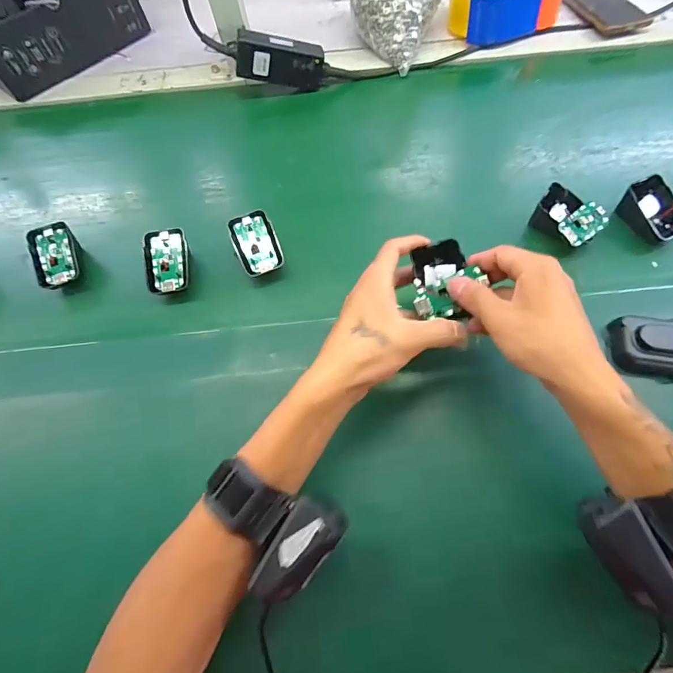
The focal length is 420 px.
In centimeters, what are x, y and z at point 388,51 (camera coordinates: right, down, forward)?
(7.5, -41.2, 57.8)

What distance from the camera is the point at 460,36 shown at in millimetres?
592

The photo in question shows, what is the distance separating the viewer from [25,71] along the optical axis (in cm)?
59.3

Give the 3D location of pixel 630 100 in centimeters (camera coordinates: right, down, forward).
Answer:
(40.7, -32.7, 54.5)

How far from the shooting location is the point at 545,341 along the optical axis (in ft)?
0.896

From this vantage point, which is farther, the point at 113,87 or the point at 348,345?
the point at 113,87

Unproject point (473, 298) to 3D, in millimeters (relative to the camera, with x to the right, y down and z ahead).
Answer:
(105, -29, 314)

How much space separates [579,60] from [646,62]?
9.0cm

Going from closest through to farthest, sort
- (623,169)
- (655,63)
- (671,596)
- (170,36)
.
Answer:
(671,596)
(623,169)
(655,63)
(170,36)

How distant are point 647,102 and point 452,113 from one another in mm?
259

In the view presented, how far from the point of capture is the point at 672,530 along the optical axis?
0.262 metres

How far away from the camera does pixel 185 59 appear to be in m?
0.650

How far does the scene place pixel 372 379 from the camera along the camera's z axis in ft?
0.959

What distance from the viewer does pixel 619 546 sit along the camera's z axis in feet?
0.812

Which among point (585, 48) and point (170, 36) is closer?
point (585, 48)

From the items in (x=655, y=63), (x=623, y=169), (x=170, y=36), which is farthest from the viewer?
(x=170, y=36)

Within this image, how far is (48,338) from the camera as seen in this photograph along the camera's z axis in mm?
465

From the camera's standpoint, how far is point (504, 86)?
1.923 feet

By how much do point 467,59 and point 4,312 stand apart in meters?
0.698

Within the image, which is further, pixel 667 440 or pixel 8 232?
pixel 8 232

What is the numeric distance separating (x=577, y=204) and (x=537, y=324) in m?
0.244

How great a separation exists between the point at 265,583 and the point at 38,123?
0.780 meters

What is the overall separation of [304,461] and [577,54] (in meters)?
0.695
